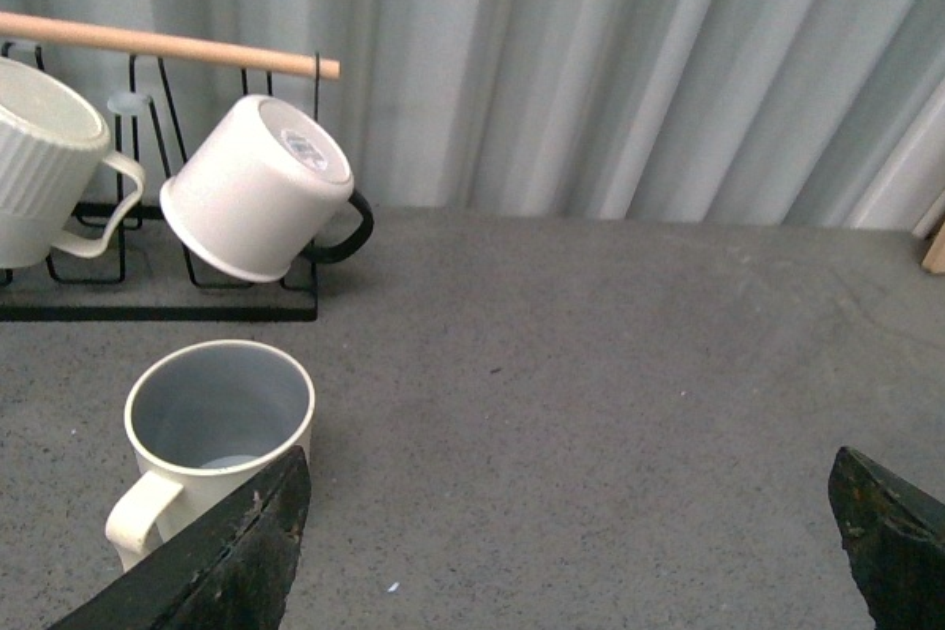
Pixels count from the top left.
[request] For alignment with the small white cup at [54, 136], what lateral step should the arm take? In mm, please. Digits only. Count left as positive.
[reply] +254
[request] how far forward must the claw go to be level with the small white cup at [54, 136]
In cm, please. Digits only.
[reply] 26.7
